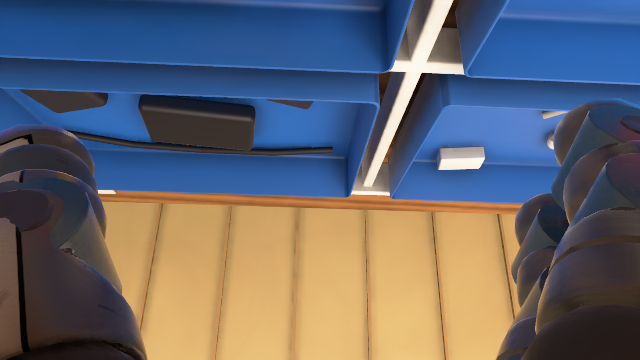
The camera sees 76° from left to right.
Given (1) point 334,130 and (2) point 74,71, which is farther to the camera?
(1) point 334,130

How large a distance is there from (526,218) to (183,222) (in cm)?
122.6

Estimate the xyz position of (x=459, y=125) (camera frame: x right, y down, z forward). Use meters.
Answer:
(0.190, -0.074, 0.558)

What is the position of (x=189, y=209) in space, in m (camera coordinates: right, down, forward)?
(-0.402, 0.091, 1.259)

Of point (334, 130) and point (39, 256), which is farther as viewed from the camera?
point (334, 130)

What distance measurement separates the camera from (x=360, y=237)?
1249mm

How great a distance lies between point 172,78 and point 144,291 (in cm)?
93.3

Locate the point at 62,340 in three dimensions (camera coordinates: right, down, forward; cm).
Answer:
(-3.5, 2.2, 5.6)

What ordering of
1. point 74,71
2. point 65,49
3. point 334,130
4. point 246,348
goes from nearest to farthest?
point 65,49
point 74,71
point 334,130
point 246,348

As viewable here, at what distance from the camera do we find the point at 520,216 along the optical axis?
0.397ft

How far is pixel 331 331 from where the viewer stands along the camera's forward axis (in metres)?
1.142

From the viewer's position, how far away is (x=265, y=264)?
47.43 inches

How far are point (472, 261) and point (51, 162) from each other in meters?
1.282

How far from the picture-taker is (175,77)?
15.26 inches

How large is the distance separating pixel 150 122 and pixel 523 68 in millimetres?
420

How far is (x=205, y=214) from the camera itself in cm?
125.5

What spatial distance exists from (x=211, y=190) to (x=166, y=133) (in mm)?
121

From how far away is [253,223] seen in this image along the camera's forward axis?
1.251 meters

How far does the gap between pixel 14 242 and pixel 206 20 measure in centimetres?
33.1

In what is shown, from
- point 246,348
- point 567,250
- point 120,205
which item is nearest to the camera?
point 567,250

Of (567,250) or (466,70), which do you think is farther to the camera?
(466,70)

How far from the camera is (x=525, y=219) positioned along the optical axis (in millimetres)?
118

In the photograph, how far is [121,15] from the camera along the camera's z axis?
0.356m
